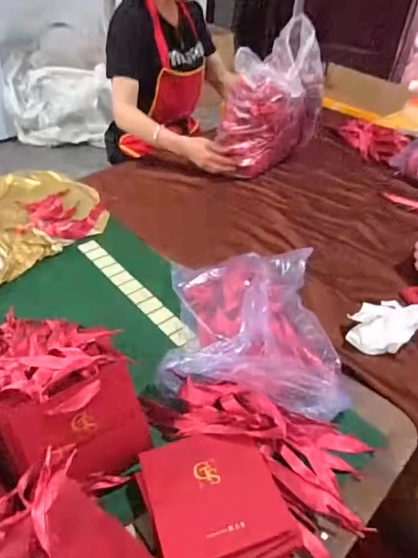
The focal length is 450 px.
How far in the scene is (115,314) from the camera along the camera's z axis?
0.764 m

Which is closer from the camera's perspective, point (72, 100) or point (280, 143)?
point (280, 143)

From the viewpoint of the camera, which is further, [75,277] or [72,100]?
[72,100]

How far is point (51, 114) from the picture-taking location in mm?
2173

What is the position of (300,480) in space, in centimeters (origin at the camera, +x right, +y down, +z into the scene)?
(10.9, 24.0, 54.5)

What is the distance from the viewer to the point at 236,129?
3.664 feet

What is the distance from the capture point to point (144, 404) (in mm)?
619

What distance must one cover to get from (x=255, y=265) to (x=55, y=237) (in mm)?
397

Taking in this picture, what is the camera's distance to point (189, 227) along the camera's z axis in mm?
1254

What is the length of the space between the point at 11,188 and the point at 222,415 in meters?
0.731

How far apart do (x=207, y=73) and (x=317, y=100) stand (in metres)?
0.448

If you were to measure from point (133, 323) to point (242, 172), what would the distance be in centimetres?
61.3

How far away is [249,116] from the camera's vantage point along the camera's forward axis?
1.091 m

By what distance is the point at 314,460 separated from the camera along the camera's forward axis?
57.5 centimetres

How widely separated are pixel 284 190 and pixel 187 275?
489 mm

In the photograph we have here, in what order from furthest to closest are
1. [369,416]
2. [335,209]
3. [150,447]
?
[335,209] > [369,416] > [150,447]

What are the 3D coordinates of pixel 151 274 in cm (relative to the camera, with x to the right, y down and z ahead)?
(-11.1, -0.8, 86.7)

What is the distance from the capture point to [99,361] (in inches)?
20.77

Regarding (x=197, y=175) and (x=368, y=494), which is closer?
(x=368, y=494)

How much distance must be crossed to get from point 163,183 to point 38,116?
1.295 metres

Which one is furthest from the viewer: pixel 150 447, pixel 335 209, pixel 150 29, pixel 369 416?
pixel 150 29

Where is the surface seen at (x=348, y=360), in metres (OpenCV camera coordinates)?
(0.224, 0.130, 0.735)

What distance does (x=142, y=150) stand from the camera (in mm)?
1356
